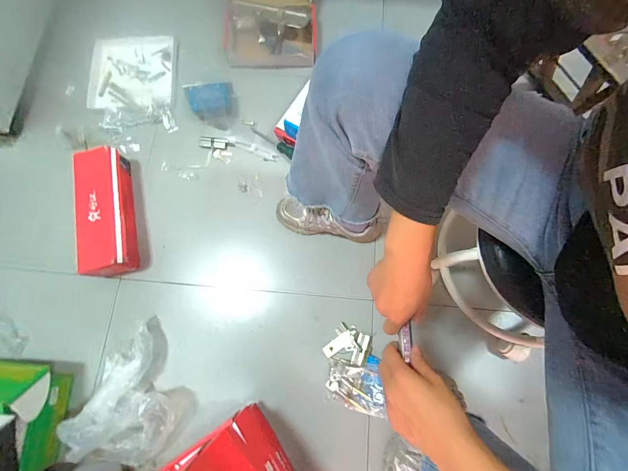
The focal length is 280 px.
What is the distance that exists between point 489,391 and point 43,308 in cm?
102.2

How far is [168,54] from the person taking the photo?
2.618 feet

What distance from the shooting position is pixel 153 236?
26.92 inches

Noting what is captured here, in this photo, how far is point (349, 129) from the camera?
0.30 metres

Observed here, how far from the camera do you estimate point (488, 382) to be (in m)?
0.62

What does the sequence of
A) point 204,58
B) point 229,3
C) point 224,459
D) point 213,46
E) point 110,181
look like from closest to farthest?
1. point 224,459
2. point 110,181
3. point 229,3
4. point 204,58
5. point 213,46

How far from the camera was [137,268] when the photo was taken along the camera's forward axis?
0.65 metres

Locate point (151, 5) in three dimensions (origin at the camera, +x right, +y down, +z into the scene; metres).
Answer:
(-0.535, -0.754, 0.929)

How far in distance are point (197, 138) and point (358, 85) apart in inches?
23.66

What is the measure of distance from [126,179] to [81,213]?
12.0 centimetres

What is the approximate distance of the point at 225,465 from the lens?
1.321 ft

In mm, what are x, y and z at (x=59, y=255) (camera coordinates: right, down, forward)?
(-625, 48, 694)

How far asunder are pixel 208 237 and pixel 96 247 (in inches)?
9.06

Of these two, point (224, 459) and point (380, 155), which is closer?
point (380, 155)

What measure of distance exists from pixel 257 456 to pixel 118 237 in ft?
1.75

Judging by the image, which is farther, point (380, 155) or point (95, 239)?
point (95, 239)

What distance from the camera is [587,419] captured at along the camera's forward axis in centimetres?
28.8

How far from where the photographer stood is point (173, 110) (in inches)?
30.55

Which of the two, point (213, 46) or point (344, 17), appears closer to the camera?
point (344, 17)

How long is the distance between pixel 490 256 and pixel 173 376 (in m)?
0.67

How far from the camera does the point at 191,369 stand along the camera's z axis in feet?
2.06

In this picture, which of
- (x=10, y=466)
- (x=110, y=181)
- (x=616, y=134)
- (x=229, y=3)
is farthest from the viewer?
(x=229, y=3)

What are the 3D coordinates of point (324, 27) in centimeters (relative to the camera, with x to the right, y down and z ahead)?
(3.1, -61.5, 83.7)
